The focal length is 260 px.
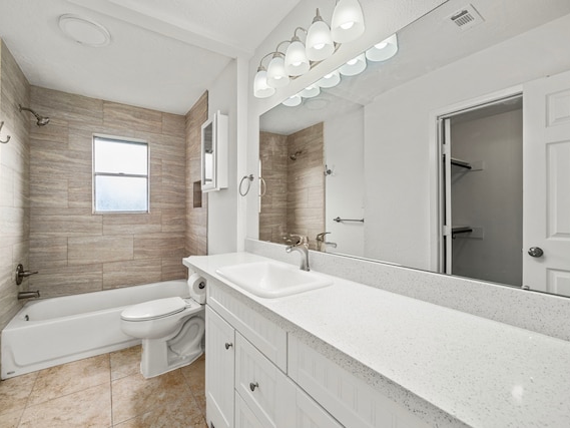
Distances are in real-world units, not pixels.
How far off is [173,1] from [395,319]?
2118 mm

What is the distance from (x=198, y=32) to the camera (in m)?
1.86

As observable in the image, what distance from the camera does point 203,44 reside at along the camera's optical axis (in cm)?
192

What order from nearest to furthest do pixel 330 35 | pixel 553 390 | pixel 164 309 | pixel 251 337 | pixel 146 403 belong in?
pixel 553 390, pixel 251 337, pixel 330 35, pixel 146 403, pixel 164 309

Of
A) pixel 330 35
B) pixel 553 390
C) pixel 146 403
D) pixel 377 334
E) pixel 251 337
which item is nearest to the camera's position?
pixel 553 390

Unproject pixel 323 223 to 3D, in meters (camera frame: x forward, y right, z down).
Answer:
(1.52, 0.22, 0.05)

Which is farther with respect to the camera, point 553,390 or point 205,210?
point 205,210

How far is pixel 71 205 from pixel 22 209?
0.44 meters

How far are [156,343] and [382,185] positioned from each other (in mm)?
2016

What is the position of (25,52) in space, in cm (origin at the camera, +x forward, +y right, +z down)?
(196, -207, -129)

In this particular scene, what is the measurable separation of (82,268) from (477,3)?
3.58 meters

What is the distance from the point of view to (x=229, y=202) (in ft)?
7.21

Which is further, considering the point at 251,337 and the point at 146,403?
the point at 146,403

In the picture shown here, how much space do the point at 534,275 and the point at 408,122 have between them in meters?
0.67

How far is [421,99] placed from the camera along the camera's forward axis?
1065 millimetres

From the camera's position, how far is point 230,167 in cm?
218

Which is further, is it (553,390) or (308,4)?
(308,4)

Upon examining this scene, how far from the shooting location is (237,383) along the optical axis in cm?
113

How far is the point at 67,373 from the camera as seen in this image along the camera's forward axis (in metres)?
1.94

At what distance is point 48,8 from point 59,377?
2.57 meters

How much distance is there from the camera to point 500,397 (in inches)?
18.4

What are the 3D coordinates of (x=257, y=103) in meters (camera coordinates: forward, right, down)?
(2.00, -0.22, -0.85)

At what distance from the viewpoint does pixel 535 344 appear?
0.67 metres
